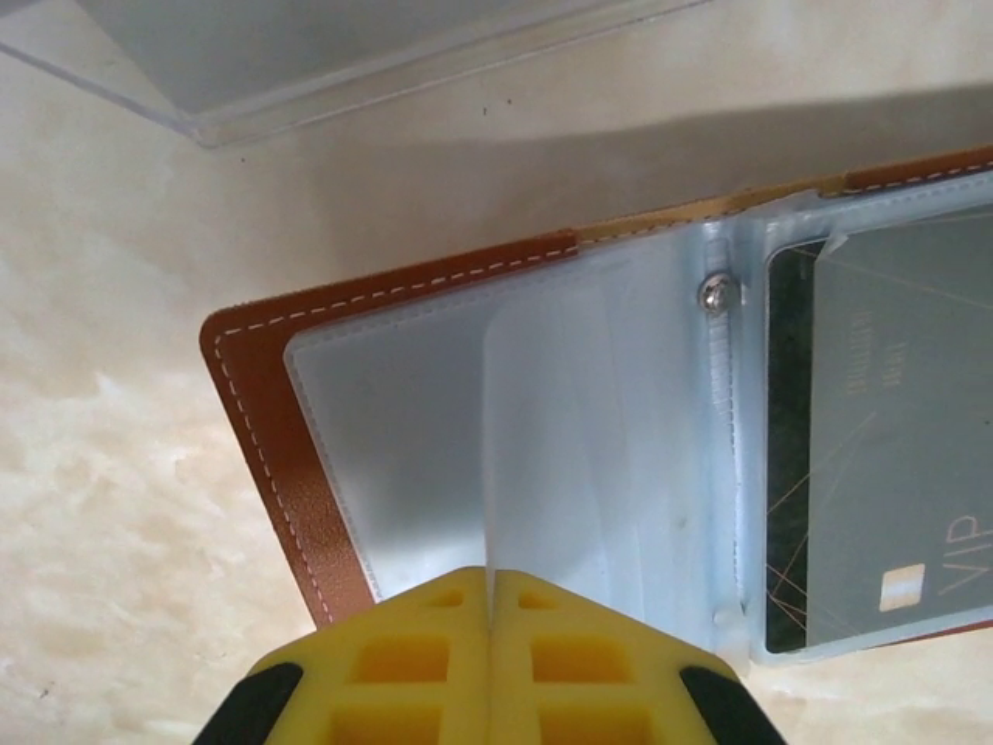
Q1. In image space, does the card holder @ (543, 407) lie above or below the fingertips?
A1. In the photo, the card holder @ (543, 407) is above the fingertips.

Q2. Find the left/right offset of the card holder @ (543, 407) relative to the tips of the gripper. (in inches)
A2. That's 0.4 inches to the right.

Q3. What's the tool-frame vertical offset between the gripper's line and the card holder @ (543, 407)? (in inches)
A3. Estimate: 0.8 inches up.

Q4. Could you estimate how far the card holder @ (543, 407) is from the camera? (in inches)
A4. Roughly 4.3 inches.

